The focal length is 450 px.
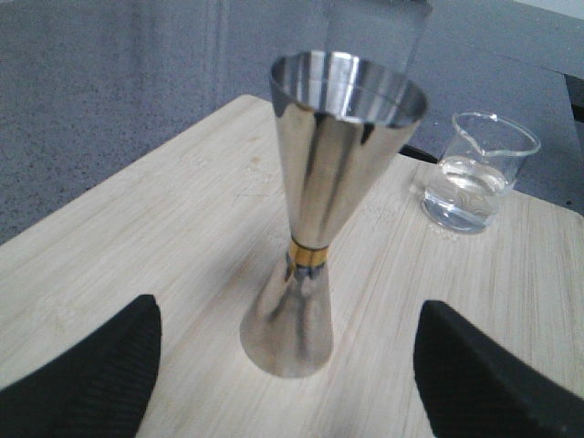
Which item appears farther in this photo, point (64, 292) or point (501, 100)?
point (501, 100)

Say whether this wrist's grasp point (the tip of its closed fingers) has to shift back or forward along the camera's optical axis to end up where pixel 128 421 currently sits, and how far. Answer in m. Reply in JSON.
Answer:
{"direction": "back", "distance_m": 0.023}

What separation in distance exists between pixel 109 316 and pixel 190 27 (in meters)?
0.456

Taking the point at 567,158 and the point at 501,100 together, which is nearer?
the point at 567,158

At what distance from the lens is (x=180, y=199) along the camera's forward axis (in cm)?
26.1

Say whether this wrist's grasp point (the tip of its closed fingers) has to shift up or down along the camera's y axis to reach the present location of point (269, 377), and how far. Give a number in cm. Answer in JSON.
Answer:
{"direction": "down", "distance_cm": 3.8}

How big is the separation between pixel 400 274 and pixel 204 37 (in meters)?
0.412

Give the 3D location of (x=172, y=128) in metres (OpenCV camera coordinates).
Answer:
(-0.096, -0.058, 0.359)

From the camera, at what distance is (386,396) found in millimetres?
185

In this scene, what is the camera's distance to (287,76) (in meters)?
0.136

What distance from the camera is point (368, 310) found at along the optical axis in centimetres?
21.9

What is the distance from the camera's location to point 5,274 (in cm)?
19.8

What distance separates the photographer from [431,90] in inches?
21.15

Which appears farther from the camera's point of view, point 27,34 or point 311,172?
point 27,34

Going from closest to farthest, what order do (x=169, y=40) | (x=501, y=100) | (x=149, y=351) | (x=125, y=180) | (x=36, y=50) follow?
(x=149, y=351), (x=125, y=180), (x=36, y=50), (x=169, y=40), (x=501, y=100)

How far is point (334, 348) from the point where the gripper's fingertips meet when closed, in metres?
0.090

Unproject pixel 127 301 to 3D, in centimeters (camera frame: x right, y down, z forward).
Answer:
(-7.3, 4.4, 19.9)

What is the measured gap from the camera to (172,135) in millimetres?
350

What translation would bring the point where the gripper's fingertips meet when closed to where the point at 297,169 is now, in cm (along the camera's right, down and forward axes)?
(0.2, -4.2, 1.5)

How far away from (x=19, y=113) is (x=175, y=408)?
0.270m

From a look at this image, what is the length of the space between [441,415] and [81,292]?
0.522 feet

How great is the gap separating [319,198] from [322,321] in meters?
0.076

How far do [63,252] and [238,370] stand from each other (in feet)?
0.334

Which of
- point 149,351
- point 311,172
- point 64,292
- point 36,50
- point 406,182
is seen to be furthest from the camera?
point 36,50

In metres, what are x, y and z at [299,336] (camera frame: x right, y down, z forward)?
(0.003, 0.055, 0.182)

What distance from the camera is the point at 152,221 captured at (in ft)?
0.795

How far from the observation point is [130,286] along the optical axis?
205 millimetres
